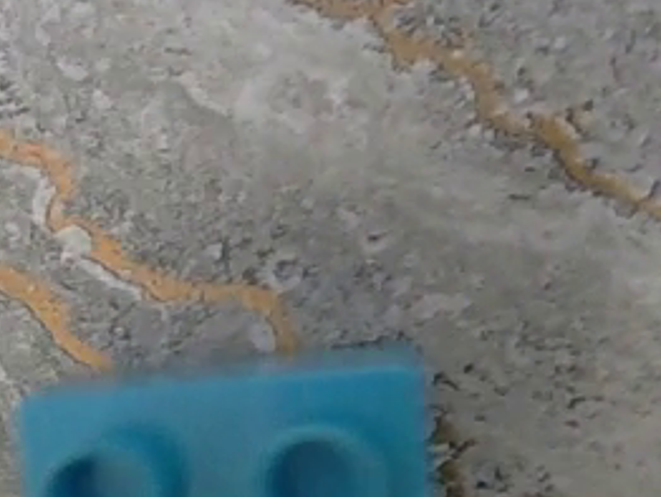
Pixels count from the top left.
Please compute the straight-line distance between the surface at (251, 485) and the surface at (245, 258). Answer: 2.8 centimeters
What's the distance from my viewpoint to the surface at (251, 485)? Answer: 7.0 centimeters
From this vantage point, how far off is the surface at (245, 258)? Answer: 9.3 centimeters
4 centimeters — is the surface at (596, 319) closer than that to the camera? Reply YES or NO. Answer: NO
Could you estimate how far the surface at (526, 384) is from the camera? Answer: 9.0 centimeters
Give the depth of the surface at (346, 81) relative to the camera. Answer: 9.2 centimeters
